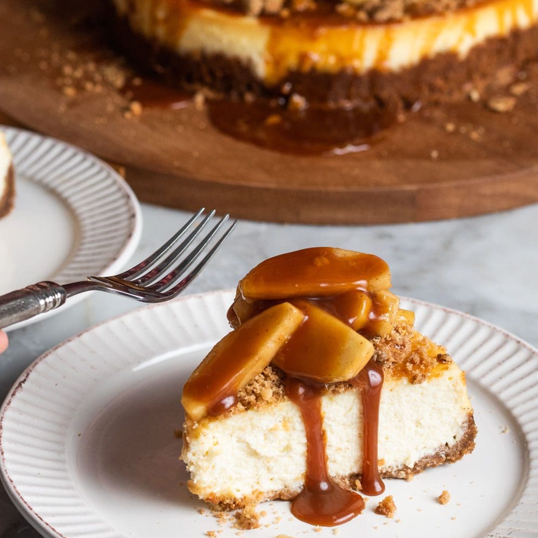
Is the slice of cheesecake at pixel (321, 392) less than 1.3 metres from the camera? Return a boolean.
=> True
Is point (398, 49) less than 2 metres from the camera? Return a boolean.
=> True
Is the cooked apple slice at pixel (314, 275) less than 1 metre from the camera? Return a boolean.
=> True
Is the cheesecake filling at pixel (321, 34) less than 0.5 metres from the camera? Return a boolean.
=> False
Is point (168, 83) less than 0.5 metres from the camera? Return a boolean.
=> False
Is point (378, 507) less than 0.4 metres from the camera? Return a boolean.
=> False
